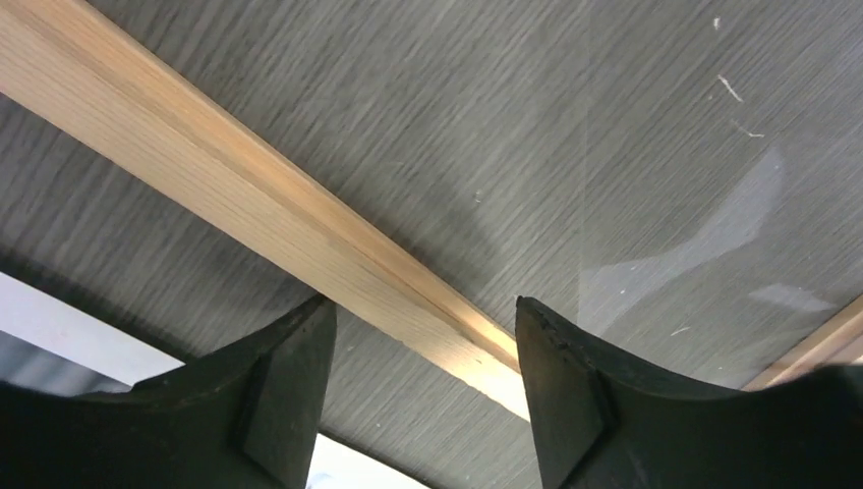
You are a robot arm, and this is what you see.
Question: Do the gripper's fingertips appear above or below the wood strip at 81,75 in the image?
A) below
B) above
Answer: A

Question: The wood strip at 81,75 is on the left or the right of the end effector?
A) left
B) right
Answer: A

